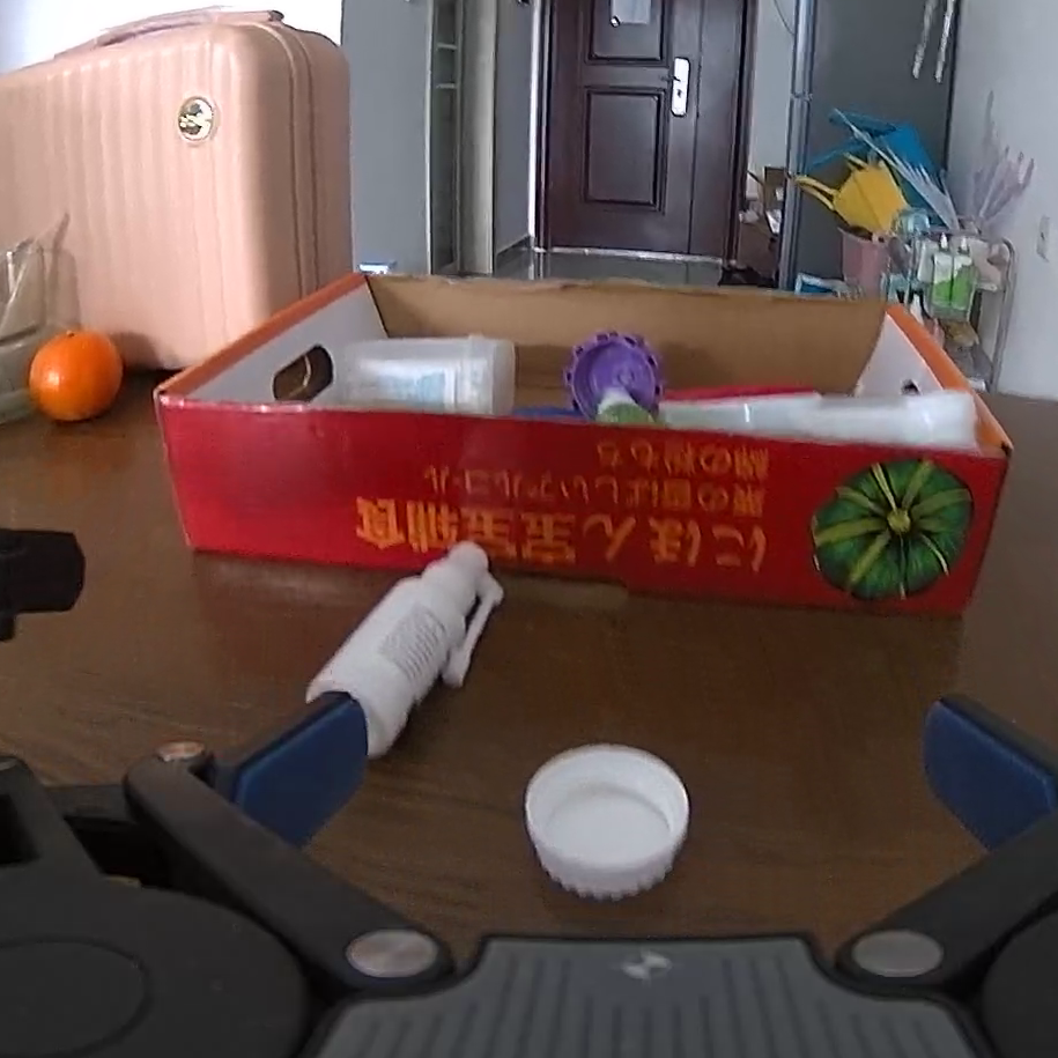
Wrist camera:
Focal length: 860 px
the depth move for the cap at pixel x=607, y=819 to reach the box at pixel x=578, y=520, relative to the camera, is farther
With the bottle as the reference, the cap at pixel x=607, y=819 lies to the right in the picture.
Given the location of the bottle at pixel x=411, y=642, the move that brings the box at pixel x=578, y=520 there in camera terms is 46 millimeters left, 35 millimeters down and 59 millimeters back.
